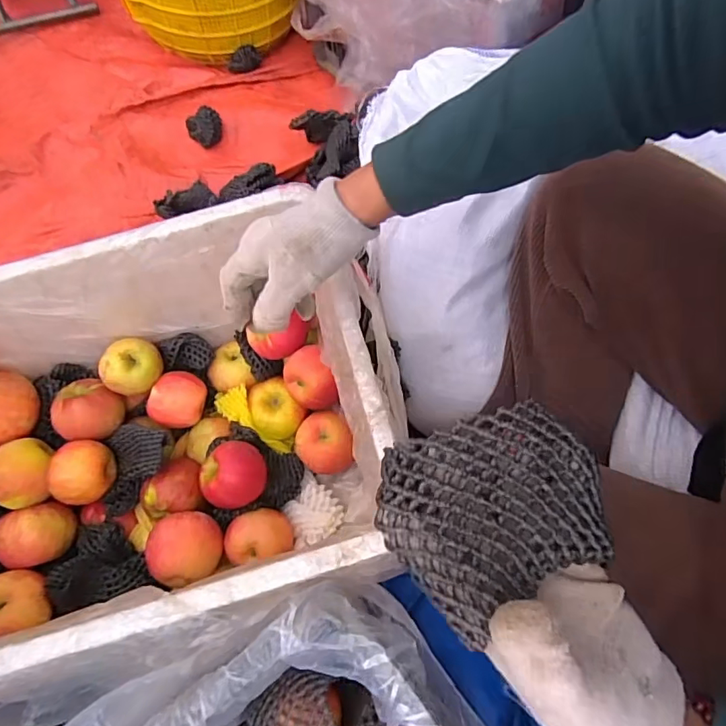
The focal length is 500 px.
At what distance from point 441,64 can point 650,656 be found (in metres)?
0.632

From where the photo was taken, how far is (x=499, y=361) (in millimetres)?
509

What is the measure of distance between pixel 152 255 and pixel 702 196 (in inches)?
19.22

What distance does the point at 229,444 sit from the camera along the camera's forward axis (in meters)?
0.554

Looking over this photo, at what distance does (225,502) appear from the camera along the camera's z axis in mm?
537

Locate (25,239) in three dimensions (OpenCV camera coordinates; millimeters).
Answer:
(-566, -207, 833)

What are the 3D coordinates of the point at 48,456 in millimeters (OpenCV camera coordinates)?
(-345, 103, 548)

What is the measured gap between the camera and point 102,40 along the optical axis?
1085mm

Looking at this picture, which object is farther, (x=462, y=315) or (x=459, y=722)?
(x=462, y=315)

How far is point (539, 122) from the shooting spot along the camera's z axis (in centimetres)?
29.3

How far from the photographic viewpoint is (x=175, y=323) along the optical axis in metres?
0.594

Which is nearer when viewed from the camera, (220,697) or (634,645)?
(634,645)

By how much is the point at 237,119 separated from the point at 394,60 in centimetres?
34.9

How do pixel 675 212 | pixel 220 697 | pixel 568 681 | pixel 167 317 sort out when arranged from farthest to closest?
pixel 167 317
pixel 675 212
pixel 220 697
pixel 568 681

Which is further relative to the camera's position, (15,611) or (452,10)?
(452,10)

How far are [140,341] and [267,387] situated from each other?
157mm

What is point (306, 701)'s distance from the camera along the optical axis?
0.374 m

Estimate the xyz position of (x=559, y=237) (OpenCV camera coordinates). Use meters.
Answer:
(0.168, -0.108, 0.425)

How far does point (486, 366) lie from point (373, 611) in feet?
0.829

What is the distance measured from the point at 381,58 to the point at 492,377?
1.759 feet

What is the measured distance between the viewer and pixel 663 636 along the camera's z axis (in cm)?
30.2

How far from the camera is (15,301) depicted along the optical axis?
0.494 meters

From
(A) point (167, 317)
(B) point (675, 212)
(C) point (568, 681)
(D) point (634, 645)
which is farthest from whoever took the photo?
(A) point (167, 317)
